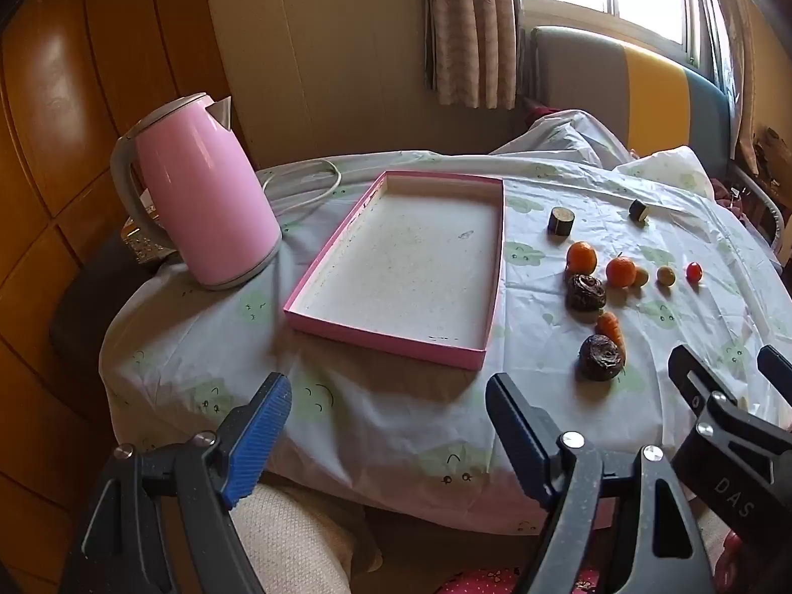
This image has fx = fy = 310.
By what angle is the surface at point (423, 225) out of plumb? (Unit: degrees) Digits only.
89

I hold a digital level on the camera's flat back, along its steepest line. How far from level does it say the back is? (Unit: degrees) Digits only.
43

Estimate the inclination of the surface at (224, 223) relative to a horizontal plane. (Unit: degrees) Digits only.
84

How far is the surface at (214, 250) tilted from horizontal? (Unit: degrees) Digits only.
84

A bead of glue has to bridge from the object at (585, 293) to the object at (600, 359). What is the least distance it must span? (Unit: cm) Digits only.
4.8

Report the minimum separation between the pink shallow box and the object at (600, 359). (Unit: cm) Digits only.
8.6

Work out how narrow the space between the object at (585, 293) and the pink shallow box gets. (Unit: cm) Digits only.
7.7

